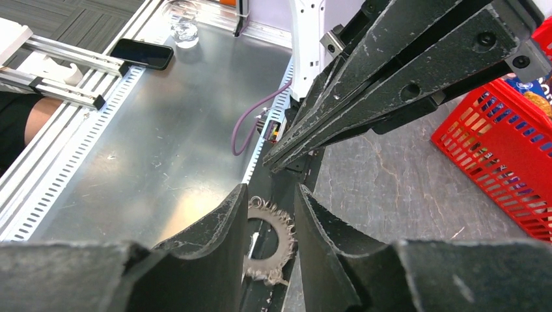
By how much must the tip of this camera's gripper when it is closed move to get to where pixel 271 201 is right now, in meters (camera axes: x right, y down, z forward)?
(-0.004, 0.076, 0.442)

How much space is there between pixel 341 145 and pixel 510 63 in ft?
1.79

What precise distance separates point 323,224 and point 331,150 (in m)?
0.58

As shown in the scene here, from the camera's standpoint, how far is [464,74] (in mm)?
117

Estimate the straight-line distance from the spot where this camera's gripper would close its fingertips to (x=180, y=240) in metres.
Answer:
0.08

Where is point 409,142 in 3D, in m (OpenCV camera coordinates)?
(0.329, -0.036, 0.685)

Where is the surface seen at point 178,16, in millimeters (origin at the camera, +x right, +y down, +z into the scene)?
(-265, -387, 769)

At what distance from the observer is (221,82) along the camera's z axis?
2.343 ft

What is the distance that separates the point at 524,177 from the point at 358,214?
12.39 inches

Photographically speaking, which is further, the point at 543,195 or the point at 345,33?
the point at 543,195

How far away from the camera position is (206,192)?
23.19 inches

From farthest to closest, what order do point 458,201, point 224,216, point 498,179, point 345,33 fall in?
point 458,201
point 498,179
point 345,33
point 224,216

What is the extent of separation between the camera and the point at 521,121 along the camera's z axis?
47.7 cm

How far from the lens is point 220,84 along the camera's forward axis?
0.71 meters

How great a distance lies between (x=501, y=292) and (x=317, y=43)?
1.612 feet

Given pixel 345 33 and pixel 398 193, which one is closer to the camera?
pixel 345 33

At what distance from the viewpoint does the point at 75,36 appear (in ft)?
5.84

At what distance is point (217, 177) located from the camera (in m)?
0.60

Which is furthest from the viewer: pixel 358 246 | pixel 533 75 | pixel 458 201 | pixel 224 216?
pixel 458 201

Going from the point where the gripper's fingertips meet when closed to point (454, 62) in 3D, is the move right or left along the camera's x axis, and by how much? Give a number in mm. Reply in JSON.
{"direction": "right", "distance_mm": 77}

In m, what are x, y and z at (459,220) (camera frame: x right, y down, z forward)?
(0.404, 0.141, 0.610)

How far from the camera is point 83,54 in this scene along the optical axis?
69.2 centimetres

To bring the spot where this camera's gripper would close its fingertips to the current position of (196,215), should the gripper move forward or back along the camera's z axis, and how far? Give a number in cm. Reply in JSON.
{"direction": "forward", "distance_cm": 41.7}

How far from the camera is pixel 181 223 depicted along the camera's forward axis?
0.56 meters

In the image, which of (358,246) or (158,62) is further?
(158,62)

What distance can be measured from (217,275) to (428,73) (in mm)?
119

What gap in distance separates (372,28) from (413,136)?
2.106 ft
